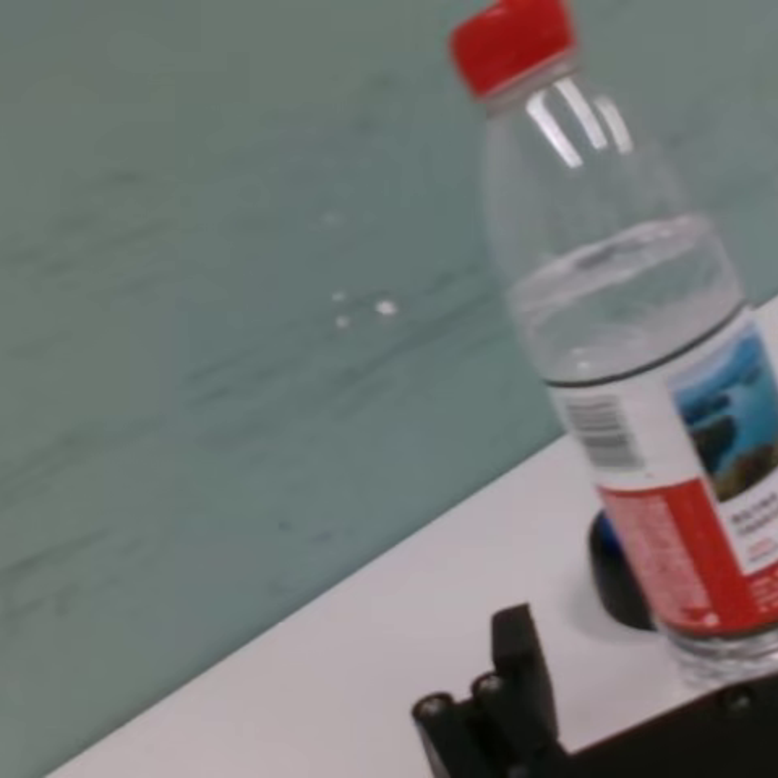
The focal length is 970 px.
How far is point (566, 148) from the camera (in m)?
0.266
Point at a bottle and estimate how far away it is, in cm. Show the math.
Pixel: (642, 341)
Edge pixels: (546, 382), (742, 293)
Size in the image = √((742 - 546)² + (382 - 293)²) = 215 px
True size ≈ 6.1 cm
Depth = focal length · true size / size in the image = 970 · 6.1 / 215 = 27.5 cm
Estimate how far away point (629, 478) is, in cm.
28.3
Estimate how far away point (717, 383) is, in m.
0.270
